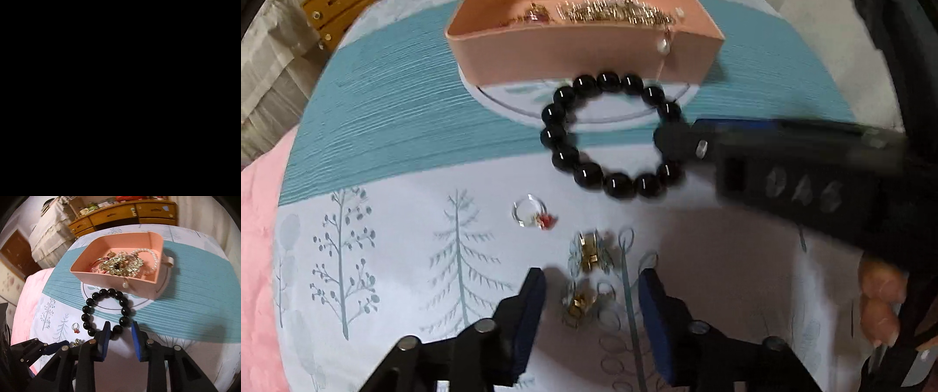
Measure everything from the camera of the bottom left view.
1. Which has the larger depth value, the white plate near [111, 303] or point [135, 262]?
white plate near [111, 303]
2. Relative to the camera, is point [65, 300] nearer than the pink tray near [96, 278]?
No
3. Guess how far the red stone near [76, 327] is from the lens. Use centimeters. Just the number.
15.9
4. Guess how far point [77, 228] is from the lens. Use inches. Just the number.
29.9
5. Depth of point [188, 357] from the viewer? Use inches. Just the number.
2.0
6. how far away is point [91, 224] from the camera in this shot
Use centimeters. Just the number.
71.3
